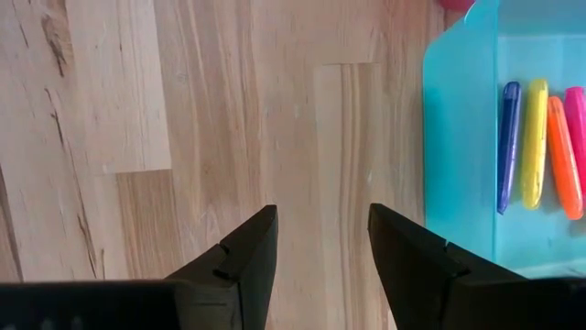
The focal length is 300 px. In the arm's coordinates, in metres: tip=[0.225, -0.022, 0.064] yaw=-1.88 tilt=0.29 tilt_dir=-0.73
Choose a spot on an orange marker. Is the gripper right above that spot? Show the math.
Orange marker: pixel (558, 134)
Going straight down, the gripper lands at: (301, 182)
Offset right in the picture: about 0.175 m
Offset up in the picture: about 0.031 m
Picture right, in the arm's axes = (cos(yaw), sin(yaw)) = (cos(-1.88), sin(-1.88)) = (-0.304, -0.953)
Picture up, in the arm's axes = (-sin(yaw), cos(yaw)) = (0.953, -0.304)
Move = offset right * picture right + offset up * picture up = 0.175 * (-0.304, -0.953) + 0.031 * (0.953, -0.304) = (-0.024, -0.176) m
Target = tip + move = (0.225, -0.022) + (-0.024, -0.176) = (0.201, -0.198) m
Distance to move = sqrt((-0.024)^2 + (-0.176)^2) = 0.178 m
Lined up (within 0.02 m)? 0.178 >= 0.02, so no
